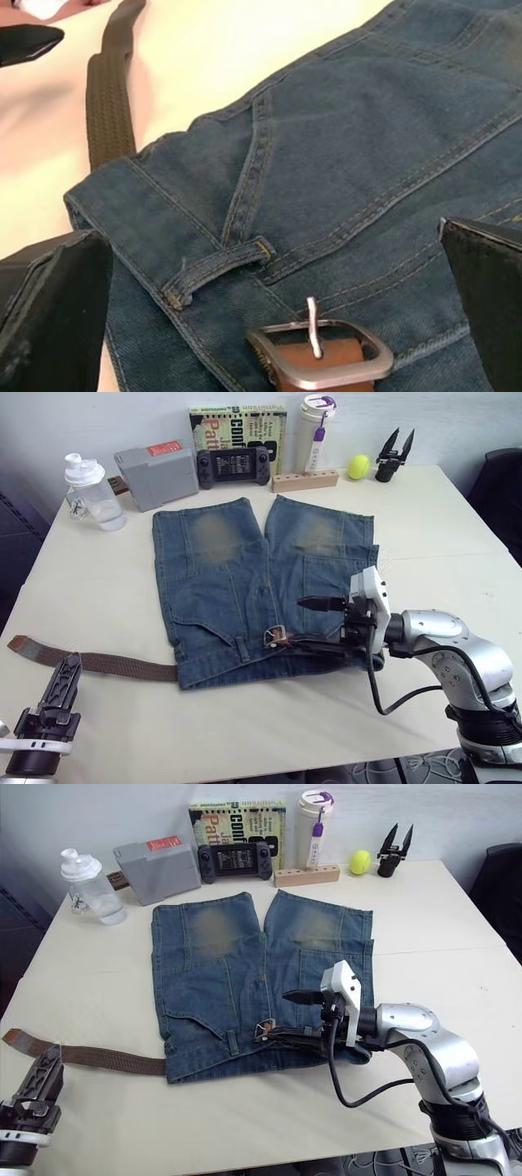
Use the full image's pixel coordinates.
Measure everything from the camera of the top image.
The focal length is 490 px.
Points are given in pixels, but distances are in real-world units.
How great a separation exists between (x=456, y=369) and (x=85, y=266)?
0.462 ft

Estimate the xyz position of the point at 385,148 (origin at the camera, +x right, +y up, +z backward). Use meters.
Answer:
(0.069, 0.027, -0.273)

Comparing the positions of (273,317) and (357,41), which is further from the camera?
(357,41)

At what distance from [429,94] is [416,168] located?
6.8cm

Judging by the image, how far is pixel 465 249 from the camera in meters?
0.094

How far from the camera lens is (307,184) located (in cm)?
26.3

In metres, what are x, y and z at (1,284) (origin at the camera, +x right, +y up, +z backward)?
(-0.037, -0.013, -0.068)

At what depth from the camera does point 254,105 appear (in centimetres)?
31.7

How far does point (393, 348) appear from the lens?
0.585 feet

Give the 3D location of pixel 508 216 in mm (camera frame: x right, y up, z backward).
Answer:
(111, -9, -219)

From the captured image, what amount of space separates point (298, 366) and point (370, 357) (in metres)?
0.026

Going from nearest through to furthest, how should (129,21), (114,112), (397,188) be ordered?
(397,188)
(114,112)
(129,21)

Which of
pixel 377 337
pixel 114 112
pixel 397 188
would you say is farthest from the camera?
pixel 114 112

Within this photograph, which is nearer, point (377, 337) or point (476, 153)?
point (377, 337)

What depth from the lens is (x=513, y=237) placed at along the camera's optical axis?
82 mm

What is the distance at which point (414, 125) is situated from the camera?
0.282 m

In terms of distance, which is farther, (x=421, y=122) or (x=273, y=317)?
(x=421, y=122)

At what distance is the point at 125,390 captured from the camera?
0.188m

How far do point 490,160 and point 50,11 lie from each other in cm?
81.9

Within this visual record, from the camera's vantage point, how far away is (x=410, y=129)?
11.03 inches

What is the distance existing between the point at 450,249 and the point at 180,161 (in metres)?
0.206

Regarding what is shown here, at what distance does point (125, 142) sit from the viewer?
1.020 ft

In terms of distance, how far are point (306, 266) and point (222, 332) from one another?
0.049 meters
